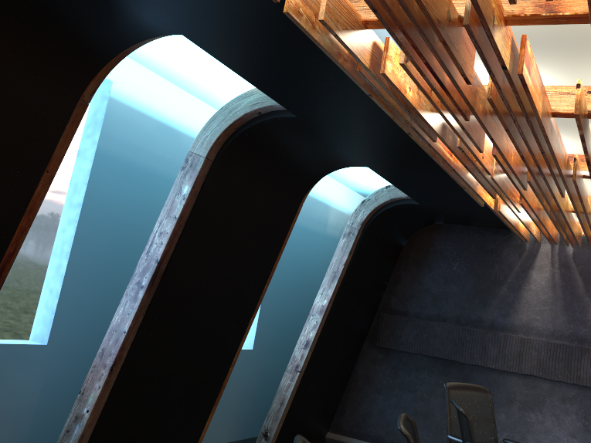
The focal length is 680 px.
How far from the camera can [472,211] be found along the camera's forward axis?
308 inches

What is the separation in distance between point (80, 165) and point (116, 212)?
542mm

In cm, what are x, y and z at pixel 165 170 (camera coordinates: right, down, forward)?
(-127, -50, 667)

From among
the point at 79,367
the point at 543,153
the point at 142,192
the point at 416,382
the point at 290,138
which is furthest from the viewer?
the point at 416,382

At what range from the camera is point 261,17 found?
3288 millimetres

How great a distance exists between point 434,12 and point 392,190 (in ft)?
17.6

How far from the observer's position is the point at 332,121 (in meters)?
4.99

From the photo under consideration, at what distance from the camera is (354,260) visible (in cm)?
825

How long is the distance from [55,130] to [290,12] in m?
1.74

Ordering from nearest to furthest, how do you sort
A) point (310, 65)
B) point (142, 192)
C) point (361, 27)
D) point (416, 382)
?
point (361, 27)
point (310, 65)
point (142, 192)
point (416, 382)

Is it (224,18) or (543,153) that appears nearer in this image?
(224,18)

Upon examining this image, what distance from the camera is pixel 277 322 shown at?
9061 mm

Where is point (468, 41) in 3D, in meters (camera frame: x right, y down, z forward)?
(0.85, -0.89, 3.23)

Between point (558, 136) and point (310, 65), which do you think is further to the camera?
point (558, 136)

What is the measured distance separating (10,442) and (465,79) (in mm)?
4373

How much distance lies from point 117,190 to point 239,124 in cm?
153

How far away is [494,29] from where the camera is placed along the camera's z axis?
2788 millimetres

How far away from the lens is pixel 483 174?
5.35 m

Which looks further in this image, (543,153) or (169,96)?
(169,96)

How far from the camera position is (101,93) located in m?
5.91

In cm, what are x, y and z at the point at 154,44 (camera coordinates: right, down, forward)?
(-118, -147, 554)

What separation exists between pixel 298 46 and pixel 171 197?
2.08m

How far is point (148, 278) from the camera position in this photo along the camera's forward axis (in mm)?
5225
